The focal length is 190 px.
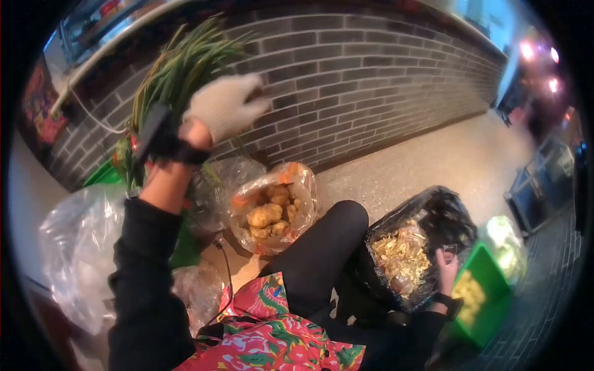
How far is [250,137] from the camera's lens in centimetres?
76.6

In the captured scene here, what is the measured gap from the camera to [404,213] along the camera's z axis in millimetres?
719

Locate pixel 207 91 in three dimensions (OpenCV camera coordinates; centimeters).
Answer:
(-12.3, -12.9, 20.8)

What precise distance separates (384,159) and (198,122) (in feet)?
3.953

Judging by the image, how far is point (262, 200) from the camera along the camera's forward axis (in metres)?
0.695

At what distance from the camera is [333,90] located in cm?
69.7

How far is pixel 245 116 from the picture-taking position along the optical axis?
0.739ft

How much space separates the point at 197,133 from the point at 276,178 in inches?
15.39

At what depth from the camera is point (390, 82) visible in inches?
29.56

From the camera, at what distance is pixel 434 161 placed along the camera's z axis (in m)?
1.166

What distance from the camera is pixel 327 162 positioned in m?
1.104

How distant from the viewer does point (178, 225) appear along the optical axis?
0.248 m

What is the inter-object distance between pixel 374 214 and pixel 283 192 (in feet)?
1.954

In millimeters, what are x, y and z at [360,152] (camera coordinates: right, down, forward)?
(385, -227, 1152)

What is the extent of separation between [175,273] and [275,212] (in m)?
0.414

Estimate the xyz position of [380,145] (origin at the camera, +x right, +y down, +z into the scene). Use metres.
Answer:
(0.544, -0.284, 1.173)
